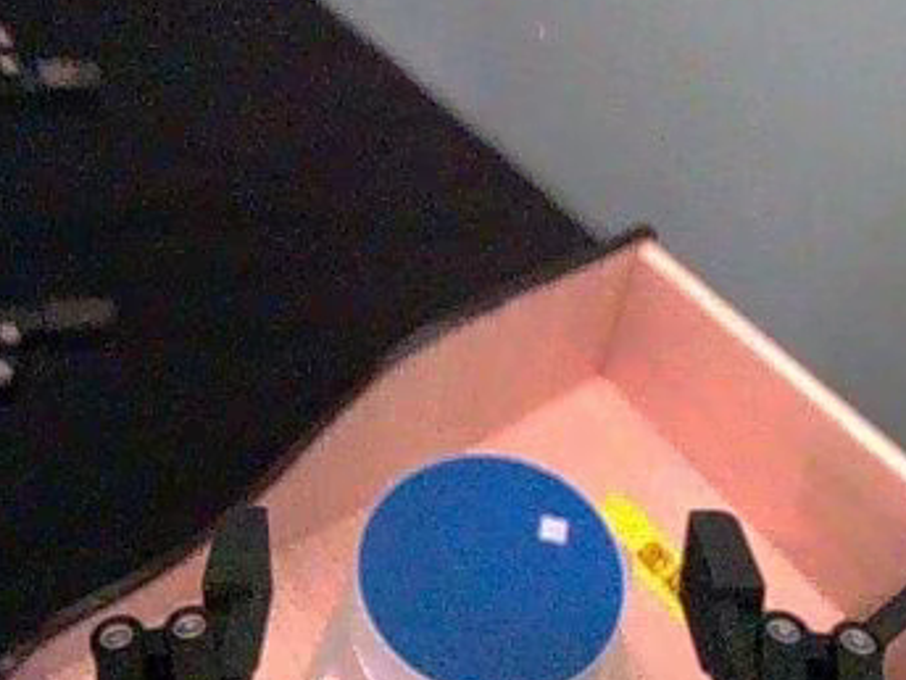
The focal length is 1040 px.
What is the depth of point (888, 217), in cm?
35.8
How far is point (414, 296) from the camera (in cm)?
45.4
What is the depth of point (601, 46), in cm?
44.8
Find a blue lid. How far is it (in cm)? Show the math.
Position in the image: (493, 573)
Endpoints: (398, 484), (584, 670)
Size in pixels = sqrt((584 - 398)**2 + (670 - 484)**2) = 263 px
Physical size ~ 5.1 cm
Distance from the camera = focal length * physical size / size in pixels = 1040 * 5.1 / 263 = 20.2 cm
